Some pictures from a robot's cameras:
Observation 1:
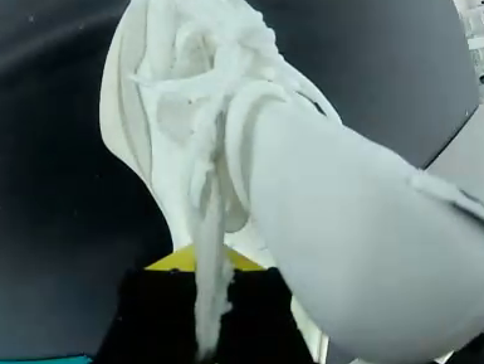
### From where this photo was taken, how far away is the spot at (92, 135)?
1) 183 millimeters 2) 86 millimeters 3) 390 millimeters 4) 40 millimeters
1) 183 millimeters

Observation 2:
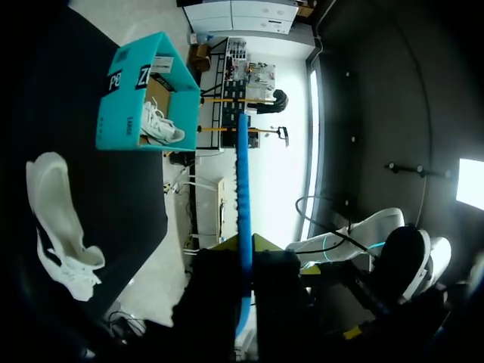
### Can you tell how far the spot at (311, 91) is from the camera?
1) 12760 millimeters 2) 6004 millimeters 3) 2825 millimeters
3) 2825 millimeters

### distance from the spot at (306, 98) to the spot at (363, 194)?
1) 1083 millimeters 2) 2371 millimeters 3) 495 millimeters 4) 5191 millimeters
2) 2371 millimeters

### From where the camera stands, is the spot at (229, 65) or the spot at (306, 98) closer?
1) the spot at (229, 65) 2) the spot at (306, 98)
1) the spot at (229, 65)

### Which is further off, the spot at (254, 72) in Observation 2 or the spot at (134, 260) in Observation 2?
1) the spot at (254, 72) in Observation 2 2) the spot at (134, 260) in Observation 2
1) the spot at (254, 72) in Observation 2

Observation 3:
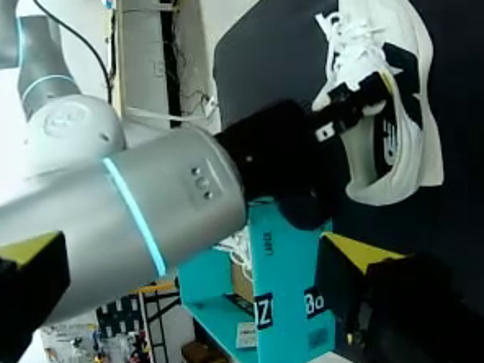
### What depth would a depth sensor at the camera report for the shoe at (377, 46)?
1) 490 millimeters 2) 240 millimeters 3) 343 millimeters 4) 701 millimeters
3) 343 millimeters

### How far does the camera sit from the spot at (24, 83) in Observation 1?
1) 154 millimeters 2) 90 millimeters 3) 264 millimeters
1) 154 millimeters

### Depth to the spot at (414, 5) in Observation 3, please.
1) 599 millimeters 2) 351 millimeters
2) 351 millimeters

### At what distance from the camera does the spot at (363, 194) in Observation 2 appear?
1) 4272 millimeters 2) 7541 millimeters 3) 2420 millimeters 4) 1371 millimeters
3) 2420 millimeters

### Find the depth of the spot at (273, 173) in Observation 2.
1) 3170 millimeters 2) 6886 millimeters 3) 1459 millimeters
1) 3170 millimeters

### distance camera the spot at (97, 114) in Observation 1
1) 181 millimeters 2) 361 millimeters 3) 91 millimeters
1) 181 millimeters

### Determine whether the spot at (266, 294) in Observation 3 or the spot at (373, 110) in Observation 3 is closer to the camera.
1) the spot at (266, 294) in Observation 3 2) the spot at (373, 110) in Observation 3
2) the spot at (373, 110) in Observation 3

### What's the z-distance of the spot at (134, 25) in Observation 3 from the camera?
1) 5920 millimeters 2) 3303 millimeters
2) 3303 millimeters

